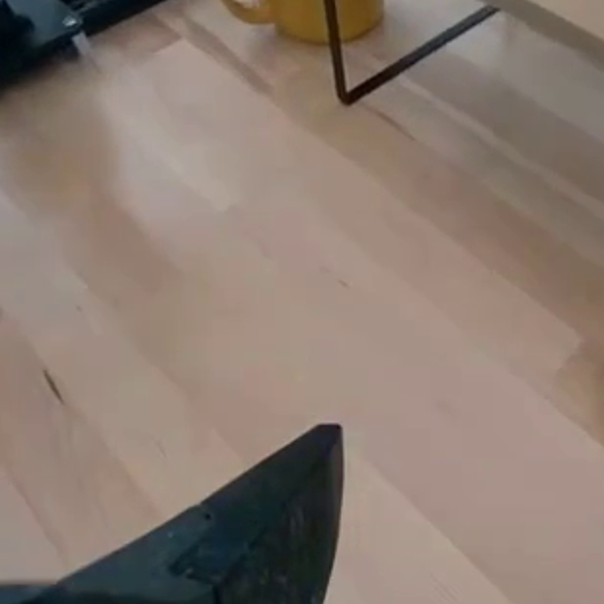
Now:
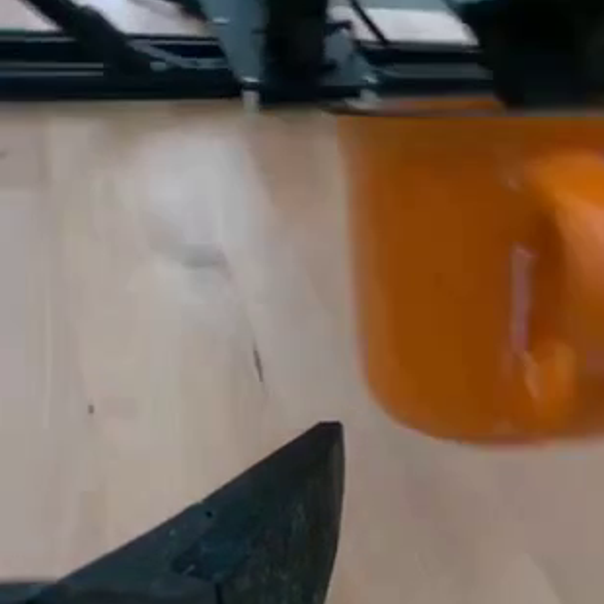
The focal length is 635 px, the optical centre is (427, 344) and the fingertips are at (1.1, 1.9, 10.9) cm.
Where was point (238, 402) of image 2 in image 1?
[48, 436]
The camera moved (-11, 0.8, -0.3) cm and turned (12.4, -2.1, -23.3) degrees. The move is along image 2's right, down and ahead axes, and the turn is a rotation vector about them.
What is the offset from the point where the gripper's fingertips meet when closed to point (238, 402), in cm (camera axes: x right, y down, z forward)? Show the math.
Match in image 1: (48, 436)
Lens distortion: small
Corrected for the turn = (48, 436) rotated by (-12.4, 2.1, 23.3) degrees = (35, 417)
Disparity in x = 35 - 238 = -203 px
Pixels from centre = 35 - 427 = -392 px
Depth = (focal length · move right - pixels from centre · move ahead) / disparity = (635 · (-11) - (-392) · (-0.3)) / (-203) = (-6985 - 117.6) / (-203) = -7102.6 / (-203) = 35.0 cm
Right of the camera = (x - centre x) · depth / focal length = (238 - 427) · 35.0 / 635 = -10.4 cm
Down from the camera = (y - centre y) · depth / focal length = (402 - 344) · 35.0 / 635 = 3.2 cm
From the fingertips = (right, down, depth) - fingertips = (-10.4, 3.2, 35.0) - (1.1, 1.9, 10.9) = (-11.5, 1.3, 24.1) cm
Between the fingers? no
